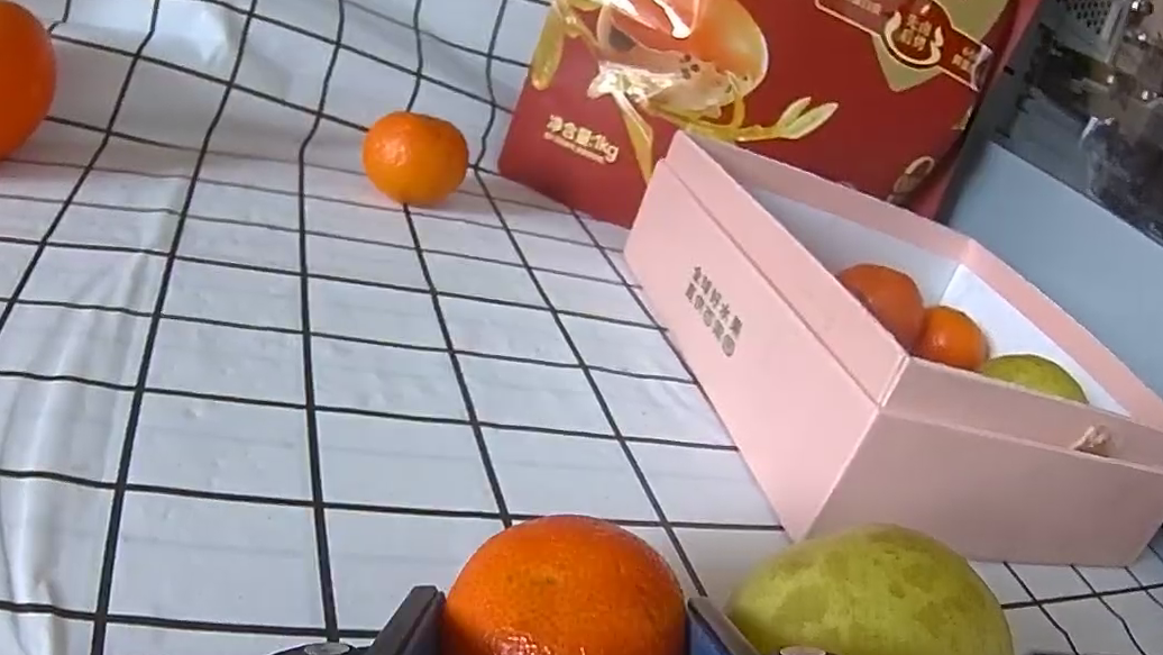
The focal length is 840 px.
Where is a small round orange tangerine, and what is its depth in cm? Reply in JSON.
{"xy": [414, 156], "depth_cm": 34.5}
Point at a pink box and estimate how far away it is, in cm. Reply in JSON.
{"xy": [850, 429], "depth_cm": 22.3}
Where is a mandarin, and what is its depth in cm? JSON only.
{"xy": [564, 617], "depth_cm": 13.1}
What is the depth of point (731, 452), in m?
0.274
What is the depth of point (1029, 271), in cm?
42.6
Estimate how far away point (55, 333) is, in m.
0.208
